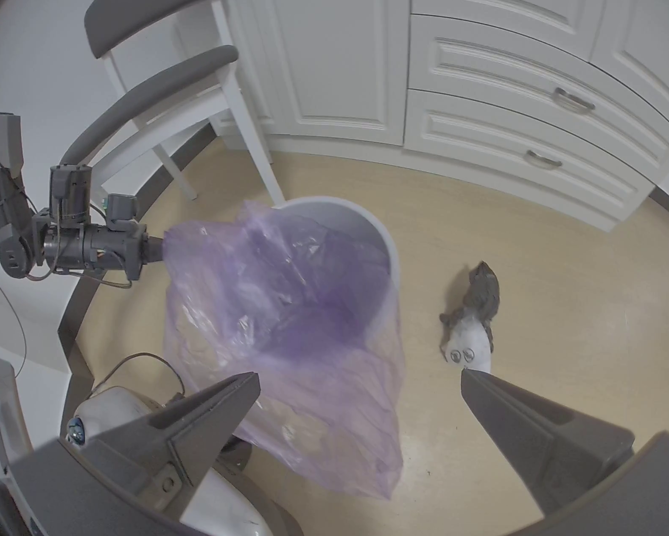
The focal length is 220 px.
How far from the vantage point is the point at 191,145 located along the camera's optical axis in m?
0.917

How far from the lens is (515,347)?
36.3 centimetres

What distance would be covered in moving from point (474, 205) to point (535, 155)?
226 millimetres

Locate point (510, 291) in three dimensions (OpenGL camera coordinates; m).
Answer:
(0.410, -0.056, -0.422)

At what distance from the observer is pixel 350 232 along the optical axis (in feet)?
1.064

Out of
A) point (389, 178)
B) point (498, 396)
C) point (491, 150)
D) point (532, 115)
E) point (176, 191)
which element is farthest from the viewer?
point (176, 191)

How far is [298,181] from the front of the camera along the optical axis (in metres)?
0.708

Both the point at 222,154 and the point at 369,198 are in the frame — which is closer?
the point at 369,198

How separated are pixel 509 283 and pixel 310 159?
74.5 centimetres

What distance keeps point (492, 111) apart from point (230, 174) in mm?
902

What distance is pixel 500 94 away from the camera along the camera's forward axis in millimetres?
333

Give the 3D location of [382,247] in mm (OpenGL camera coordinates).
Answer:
(58, 25, -261)

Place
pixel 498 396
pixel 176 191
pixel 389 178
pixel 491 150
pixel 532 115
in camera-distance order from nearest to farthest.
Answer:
1. pixel 498 396
2. pixel 532 115
3. pixel 491 150
4. pixel 389 178
5. pixel 176 191

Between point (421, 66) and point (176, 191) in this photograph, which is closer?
point (421, 66)

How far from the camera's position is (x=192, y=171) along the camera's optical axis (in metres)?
0.892

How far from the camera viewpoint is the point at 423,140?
54.3cm

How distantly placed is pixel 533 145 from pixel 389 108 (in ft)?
1.309

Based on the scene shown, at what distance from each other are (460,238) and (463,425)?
0.432 meters

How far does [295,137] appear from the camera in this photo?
0.724 meters

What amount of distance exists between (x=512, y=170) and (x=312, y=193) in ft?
1.984

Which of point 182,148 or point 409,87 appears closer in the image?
point 409,87

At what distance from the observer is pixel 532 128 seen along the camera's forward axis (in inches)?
13.93

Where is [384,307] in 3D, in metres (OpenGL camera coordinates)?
(0.049, -0.039, -0.212)
